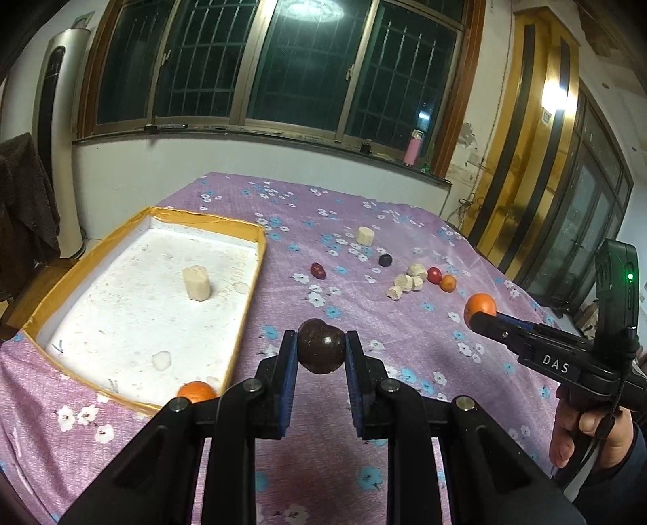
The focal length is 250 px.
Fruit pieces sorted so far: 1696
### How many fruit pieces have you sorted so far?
1696 pieces

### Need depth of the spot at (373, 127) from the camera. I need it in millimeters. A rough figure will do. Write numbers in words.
one thousand three hundred fifty-six millimetres

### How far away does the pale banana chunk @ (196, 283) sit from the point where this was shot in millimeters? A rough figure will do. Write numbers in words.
two hundred forty-eight millimetres

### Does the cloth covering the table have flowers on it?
Yes, it does

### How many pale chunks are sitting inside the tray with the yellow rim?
Just one

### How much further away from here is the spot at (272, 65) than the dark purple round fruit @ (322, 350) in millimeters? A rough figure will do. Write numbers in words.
nine hundred twenty-five millimetres

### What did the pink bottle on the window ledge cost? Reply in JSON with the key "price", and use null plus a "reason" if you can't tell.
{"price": null, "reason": "The photo doesn't show what the bottle cost."}

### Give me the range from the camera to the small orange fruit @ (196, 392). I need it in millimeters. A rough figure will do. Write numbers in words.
one hundred forty-nine millimetres

